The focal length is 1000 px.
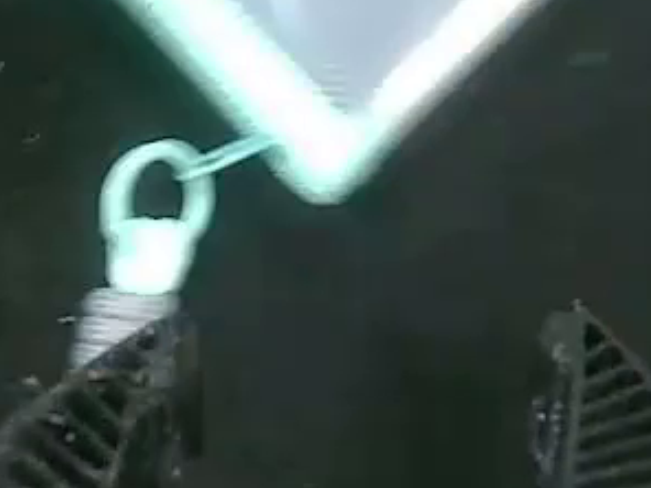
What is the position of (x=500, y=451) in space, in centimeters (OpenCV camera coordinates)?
(3.6, 4.3, 21.0)

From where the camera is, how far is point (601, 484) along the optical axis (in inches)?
4.21

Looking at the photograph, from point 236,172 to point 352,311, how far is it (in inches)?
1.46

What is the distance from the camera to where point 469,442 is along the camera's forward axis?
20.9 cm

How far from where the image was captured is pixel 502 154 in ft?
0.691

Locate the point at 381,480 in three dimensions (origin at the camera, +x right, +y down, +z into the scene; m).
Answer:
(0.011, 0.048, 0.206)

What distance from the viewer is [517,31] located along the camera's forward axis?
0.693ft

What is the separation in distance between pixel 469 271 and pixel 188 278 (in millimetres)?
58

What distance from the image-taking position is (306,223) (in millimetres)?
204

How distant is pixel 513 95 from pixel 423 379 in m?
0.062

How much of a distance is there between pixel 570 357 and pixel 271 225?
0.087 metres

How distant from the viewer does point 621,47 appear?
21.5 centimetres

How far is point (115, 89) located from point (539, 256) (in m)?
0.094

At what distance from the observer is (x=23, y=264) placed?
0.195 m

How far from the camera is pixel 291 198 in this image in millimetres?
203

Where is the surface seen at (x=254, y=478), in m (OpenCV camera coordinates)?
(-0.014, 0.047, 0.202)

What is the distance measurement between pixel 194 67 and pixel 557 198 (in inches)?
3.18

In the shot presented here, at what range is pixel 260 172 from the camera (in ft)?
0.664
